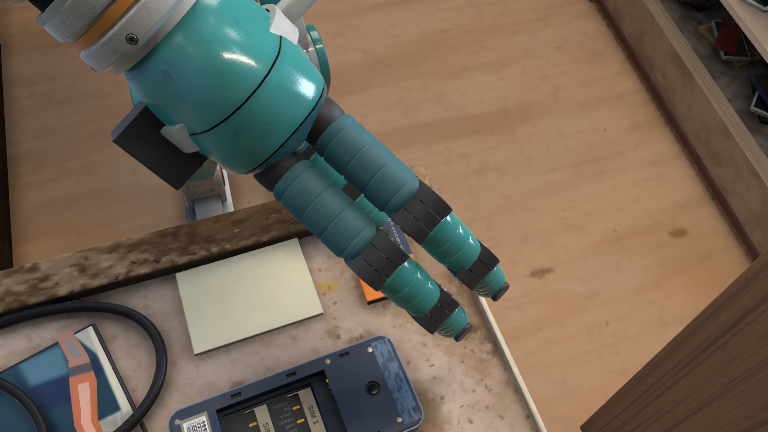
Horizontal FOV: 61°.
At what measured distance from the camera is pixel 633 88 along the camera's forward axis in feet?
5.377

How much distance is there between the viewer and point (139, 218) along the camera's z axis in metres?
1.379

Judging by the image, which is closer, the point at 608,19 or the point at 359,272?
the point at 359,272

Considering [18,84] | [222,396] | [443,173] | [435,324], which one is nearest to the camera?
[435,324]

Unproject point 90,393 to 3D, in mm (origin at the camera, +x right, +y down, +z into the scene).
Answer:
(-145, 88, 326)

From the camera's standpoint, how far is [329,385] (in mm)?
327

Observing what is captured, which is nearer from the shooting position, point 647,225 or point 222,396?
point 222,396

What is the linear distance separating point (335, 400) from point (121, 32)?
19.5cm

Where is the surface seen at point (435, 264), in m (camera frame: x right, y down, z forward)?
(0.029, 0.028, 0.377)

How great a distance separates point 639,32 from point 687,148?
0.326m

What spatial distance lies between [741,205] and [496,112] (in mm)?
566

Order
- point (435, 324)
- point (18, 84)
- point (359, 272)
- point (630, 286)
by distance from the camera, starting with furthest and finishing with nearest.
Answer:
point (18, 84) → point (630, 286) → point (435, 324) → point (359, 272)

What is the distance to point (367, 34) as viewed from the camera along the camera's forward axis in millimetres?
1707

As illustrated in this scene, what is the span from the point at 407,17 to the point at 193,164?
158.3 centimetres

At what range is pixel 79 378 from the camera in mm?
330

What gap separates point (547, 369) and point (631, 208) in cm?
43.7

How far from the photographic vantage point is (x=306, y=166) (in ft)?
0.784

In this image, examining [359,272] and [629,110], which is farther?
[629,110]

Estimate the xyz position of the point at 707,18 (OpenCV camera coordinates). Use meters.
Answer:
(0.771, -0.471, 1.569)

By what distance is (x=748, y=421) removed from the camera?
0.206 meters

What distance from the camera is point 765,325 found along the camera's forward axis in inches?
7.39

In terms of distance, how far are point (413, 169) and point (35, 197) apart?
1249 mm

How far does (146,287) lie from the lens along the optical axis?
36.2cm
